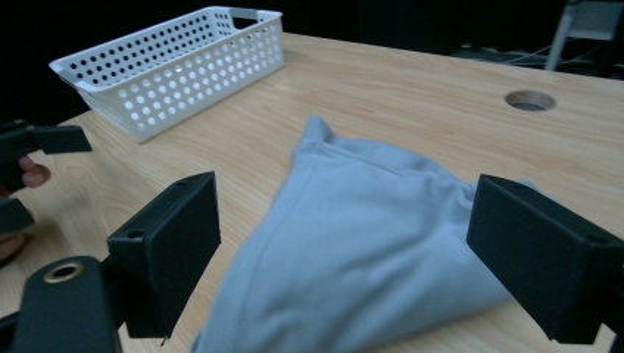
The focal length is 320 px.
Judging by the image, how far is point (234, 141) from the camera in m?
0.38

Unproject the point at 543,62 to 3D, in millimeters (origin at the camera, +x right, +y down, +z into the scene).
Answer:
(1137, -557, 1553)

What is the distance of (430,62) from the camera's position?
0.47 meters

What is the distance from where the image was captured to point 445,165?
0.984 feet

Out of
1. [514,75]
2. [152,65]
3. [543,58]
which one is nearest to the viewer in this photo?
[514,75]

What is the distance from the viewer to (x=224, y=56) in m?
0.45

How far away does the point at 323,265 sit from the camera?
179 millimetres

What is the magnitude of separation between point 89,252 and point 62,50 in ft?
1.59

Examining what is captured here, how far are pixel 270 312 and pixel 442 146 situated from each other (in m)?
0.24

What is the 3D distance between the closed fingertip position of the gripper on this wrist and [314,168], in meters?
0.14

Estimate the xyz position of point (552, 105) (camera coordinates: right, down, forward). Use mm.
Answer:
(265, -78, 349)

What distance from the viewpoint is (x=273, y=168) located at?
1.090 ft

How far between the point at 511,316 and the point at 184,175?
312mm

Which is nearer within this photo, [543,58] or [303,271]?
[303,271]

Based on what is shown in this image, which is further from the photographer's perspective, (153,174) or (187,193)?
(153,174)

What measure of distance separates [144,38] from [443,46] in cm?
171.6

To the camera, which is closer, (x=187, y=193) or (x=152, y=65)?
(x=187, y=193)

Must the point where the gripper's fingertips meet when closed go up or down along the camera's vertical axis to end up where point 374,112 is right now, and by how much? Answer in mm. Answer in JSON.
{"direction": "up", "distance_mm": 84}

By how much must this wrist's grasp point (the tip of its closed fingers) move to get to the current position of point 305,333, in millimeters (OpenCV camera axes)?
(-12, 77, 57)

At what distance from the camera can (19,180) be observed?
0.27 meters

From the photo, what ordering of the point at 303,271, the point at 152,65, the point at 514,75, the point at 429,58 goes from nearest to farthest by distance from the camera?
the point at 303,271
the point at 514,75
the point at 429,58
the point at 152,65

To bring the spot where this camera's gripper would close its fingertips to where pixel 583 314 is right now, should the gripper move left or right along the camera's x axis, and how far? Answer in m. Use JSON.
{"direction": "right", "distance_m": 0.044}

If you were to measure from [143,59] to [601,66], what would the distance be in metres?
1.65

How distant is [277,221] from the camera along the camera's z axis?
21.1 cm

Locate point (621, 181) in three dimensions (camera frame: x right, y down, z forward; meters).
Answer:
(0.249, 0.004, 0.255)

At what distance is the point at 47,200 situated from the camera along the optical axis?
345 millimetres
